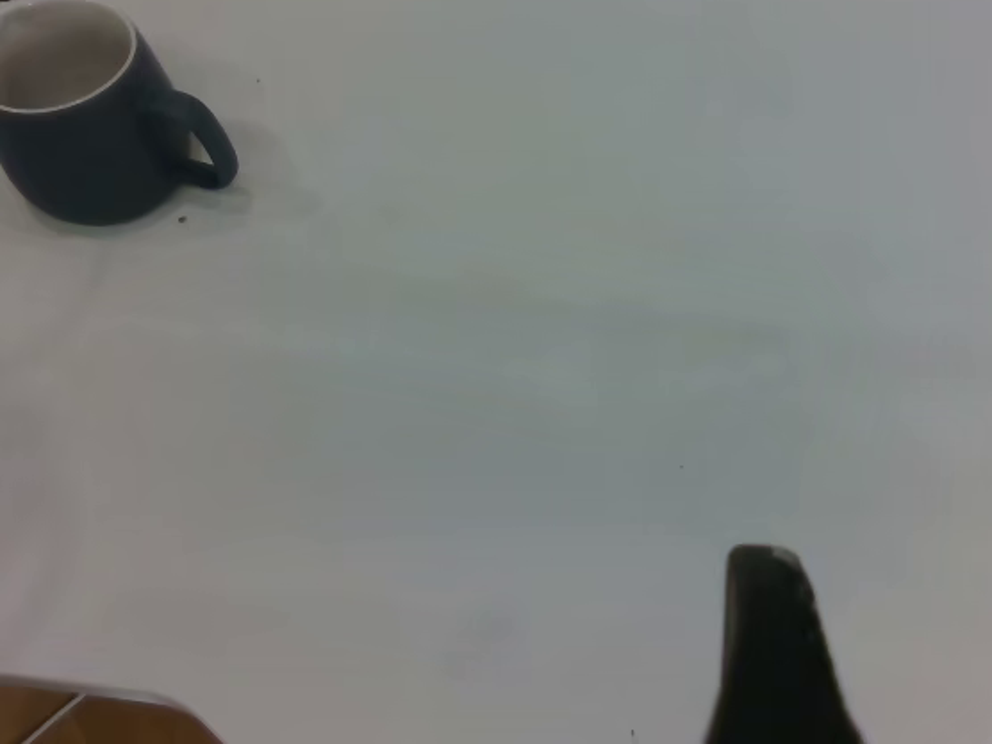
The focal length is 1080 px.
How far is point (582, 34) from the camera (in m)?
0.629
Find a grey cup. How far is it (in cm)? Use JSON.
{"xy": [90, 111], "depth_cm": 49.8}
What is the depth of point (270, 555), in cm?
46.9
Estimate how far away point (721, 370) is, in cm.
51.7
